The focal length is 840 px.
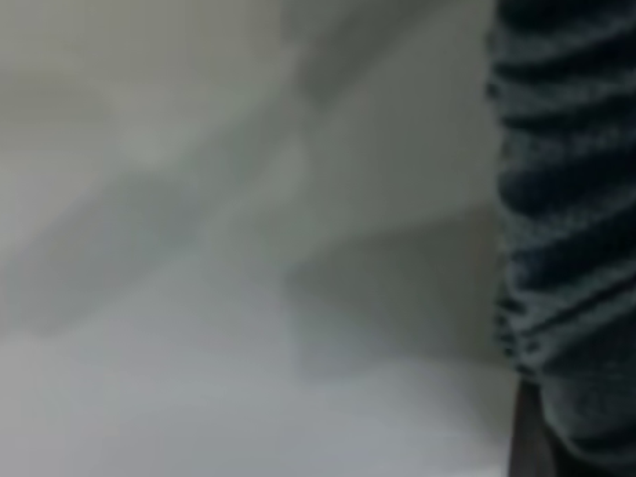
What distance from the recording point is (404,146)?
4.54 inches

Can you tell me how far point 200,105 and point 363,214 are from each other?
2.7cm

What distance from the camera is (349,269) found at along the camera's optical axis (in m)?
0.123

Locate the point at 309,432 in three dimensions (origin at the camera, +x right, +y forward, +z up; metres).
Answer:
(-0.001, 0.135, -0.031)

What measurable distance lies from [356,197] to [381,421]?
0.040m

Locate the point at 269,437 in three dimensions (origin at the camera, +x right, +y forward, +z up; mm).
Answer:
(-8, 134, -32)

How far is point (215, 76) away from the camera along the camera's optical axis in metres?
0.108

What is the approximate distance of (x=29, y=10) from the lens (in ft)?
0.334

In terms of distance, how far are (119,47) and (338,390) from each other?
0.061 meters

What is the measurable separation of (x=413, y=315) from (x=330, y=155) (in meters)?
0.029

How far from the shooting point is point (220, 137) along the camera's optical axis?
0.111m

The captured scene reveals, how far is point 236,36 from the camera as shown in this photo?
4.17 inches

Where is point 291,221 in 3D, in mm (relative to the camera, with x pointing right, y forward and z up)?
(-4, 118, 2)

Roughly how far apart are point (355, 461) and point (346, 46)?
0.224ft

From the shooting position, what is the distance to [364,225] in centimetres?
12.0

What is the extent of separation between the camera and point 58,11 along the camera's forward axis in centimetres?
10.2

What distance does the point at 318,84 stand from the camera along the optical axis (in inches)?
4.33

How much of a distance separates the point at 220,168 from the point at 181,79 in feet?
0.043
